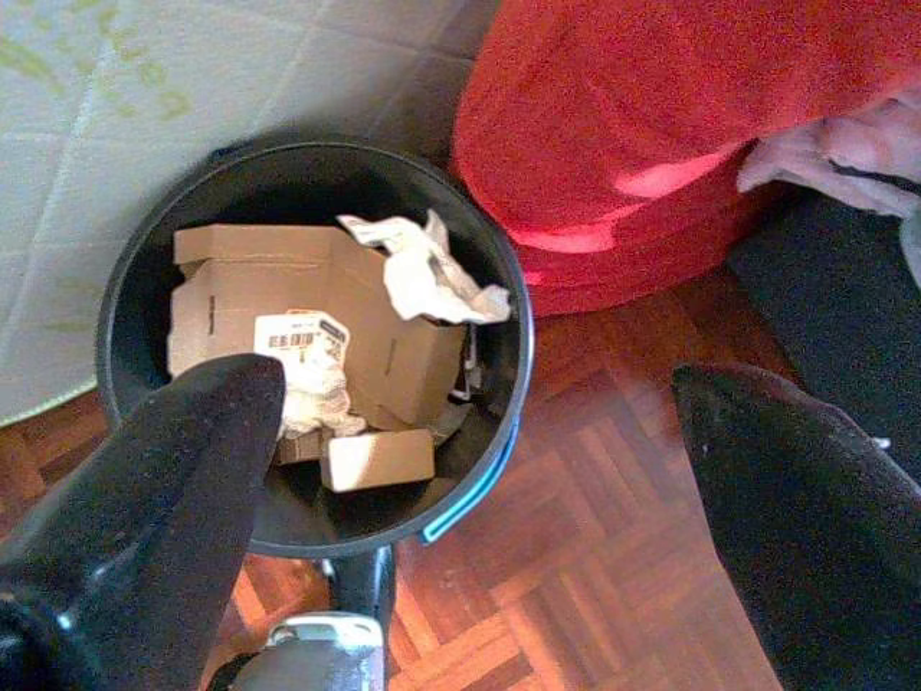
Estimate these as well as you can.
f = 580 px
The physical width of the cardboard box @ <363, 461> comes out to 4 cm.
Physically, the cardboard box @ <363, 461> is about 9 cm in length.
